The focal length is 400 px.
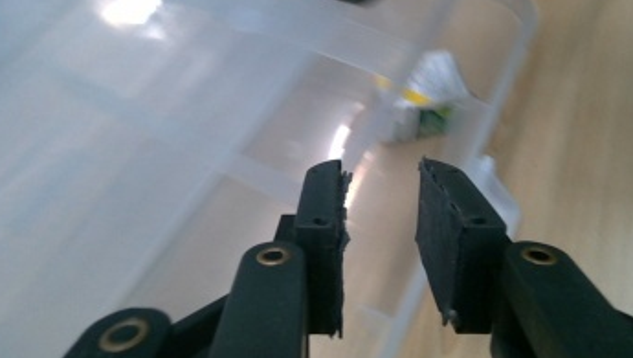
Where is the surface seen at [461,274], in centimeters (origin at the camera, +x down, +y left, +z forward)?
(1.8, -2.7, 7.3)

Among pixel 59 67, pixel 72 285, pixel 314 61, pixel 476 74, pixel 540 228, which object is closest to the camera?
pixel 540 228

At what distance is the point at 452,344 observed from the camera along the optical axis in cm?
24.7

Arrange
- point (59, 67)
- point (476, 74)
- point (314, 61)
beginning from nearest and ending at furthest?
point (476, 74), point (314, 61), point (59, 67)

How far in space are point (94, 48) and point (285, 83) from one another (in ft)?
0.697

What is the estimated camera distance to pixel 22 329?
0.291 m

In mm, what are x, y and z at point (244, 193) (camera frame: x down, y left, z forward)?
(11, 55, 316)

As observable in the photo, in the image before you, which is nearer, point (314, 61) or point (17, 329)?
point (17, 329)

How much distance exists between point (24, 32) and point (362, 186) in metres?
0.411

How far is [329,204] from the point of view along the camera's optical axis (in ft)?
0.272

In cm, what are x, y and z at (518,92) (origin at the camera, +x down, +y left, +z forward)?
(-7.3, -17.1, 32.6)

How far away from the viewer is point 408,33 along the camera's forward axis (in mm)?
372

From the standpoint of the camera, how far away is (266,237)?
29.7 centimetres

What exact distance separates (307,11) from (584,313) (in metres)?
0.400

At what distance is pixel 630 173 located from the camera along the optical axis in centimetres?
27.9

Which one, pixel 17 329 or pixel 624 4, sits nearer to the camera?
pixel 17 329

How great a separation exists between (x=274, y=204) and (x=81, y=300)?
15.2 centimetres

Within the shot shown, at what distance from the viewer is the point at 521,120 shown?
0.314 metres

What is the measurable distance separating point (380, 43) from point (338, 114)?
0.090 meters

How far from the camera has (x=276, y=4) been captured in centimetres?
41.4

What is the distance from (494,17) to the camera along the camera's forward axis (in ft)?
1.208

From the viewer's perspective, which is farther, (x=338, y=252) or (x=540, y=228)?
(x=540, y=228)

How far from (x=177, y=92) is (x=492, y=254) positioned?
0.356m
